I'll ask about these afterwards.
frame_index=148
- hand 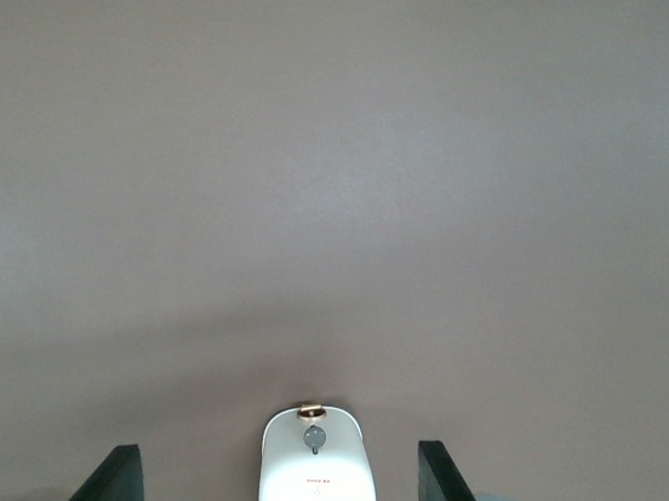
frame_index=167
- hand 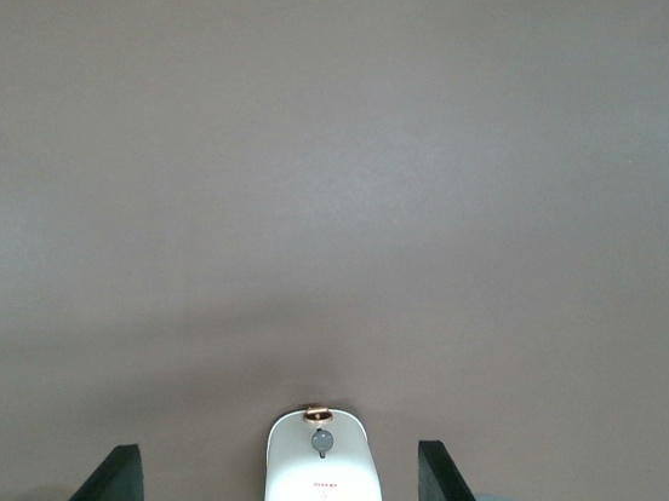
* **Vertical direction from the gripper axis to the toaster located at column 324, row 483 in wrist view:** down
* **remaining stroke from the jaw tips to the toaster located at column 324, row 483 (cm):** 32.2
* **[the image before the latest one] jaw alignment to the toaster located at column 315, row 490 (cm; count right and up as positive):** (+1.8, -20.7)
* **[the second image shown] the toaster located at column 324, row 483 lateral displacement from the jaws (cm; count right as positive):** +2.7
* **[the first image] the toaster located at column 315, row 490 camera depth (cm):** 50.5
